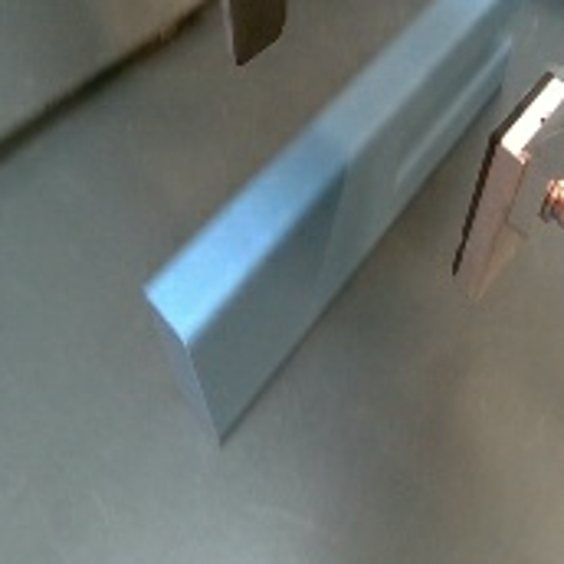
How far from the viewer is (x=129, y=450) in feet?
0.462

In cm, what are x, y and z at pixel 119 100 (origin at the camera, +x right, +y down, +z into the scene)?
(-6.5, -5.5, 20.7)

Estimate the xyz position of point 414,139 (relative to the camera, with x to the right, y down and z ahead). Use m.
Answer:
(0.041, -0.033, 0.154)

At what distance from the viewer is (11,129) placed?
0.627 ft

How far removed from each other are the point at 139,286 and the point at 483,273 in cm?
10.3

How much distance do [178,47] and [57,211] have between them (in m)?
0.076

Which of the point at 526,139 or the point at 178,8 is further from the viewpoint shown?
the point at 178,8

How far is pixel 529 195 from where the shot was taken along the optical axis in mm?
101

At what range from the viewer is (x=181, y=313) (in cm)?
11.1

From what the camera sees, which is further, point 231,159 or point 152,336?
point 231,159

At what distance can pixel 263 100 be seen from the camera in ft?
0.658

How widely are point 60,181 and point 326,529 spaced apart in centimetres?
13.1

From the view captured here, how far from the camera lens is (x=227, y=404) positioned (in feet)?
0.438

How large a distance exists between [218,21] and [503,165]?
0.531 ft

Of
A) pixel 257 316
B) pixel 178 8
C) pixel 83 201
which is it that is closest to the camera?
pixel 257 316

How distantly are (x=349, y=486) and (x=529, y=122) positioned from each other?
7.8 centimetres

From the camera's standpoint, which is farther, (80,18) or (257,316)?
(80,18)

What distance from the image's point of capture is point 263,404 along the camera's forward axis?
0.471 feet

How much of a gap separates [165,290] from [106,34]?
126mm

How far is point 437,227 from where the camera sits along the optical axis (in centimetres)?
16.6

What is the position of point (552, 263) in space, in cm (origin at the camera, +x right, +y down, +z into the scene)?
(8.6, -0.4, 15.6)

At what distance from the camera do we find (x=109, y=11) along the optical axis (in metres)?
0.204

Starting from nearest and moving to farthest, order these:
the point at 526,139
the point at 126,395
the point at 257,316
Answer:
the point at 526,139, the point at 257,316, the point at 126,395
